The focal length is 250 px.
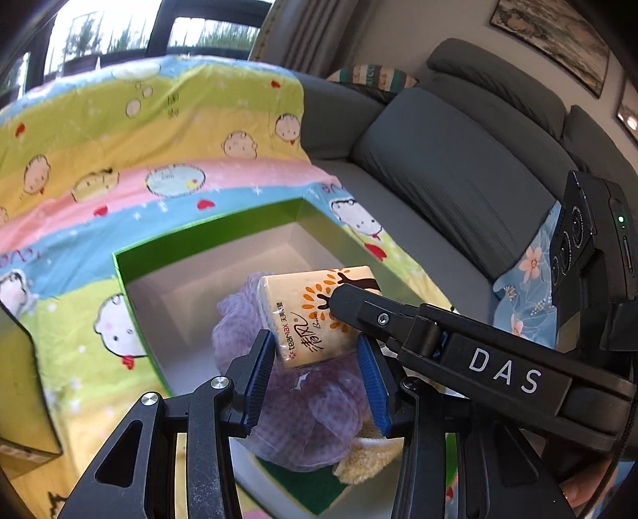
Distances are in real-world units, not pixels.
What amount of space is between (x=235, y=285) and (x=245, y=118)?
38.4cm

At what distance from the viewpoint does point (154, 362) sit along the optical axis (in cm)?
10.2

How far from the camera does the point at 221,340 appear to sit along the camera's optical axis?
11.7 cm

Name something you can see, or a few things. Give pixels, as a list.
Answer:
- green box [123,275]

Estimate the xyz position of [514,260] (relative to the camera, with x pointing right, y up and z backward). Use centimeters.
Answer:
(48.1, 3.1, -45.1)

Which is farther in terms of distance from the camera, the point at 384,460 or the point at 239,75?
the point at 239,75

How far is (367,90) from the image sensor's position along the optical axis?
0.71m

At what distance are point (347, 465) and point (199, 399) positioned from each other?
0.09 metres

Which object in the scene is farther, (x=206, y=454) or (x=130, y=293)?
(x=130, y=293)

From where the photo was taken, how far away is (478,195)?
0.50m

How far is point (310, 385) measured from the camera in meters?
0.11

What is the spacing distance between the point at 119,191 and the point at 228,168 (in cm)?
19.7

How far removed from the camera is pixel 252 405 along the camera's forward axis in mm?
68

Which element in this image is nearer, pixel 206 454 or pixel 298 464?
pixel 206 454

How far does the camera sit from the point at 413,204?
1.962ft

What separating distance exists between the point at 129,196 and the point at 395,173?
0.61 m

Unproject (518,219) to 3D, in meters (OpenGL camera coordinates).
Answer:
(0.504, 0.133, -0.448)

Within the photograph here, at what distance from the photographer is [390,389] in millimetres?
70
